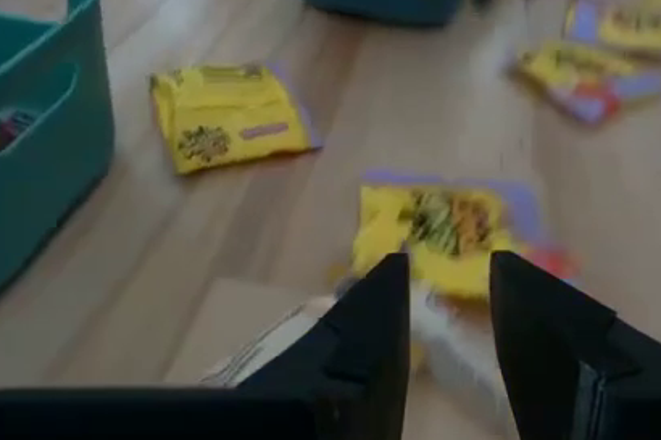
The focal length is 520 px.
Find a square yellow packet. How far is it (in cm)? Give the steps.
Location: (232, 118)
Opposite edges: (158, 126), (294, 100)
Span in the image = √((294 - 158)² + (126 - 100)²) = 138 px
Real span ≈ 6.9 cm
Depth = focal length · real span / span in the image = 520 · 6.9 / 138 = 26.0 cm
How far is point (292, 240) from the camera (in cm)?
21.9
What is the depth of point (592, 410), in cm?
6.1
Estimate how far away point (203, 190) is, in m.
0.235
